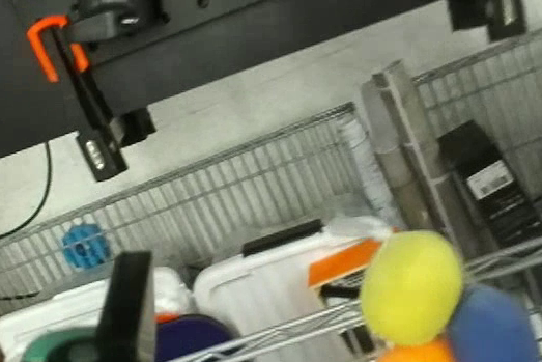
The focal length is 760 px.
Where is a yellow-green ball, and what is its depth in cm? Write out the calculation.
Position in the image: (416, 270)
Edges: (388, 340), (436, 233)
Apparent size = sqrt((436 - 388)**2 + (340 - 233)**2) = 117 px
Physical size ~ 8.3 cm
Depth = focal length * physical size / apparent size = 760 * 8.3 / 117 = 53.9 cm
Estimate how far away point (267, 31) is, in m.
0.49
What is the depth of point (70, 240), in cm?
136.1
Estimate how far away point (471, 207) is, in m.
1.06
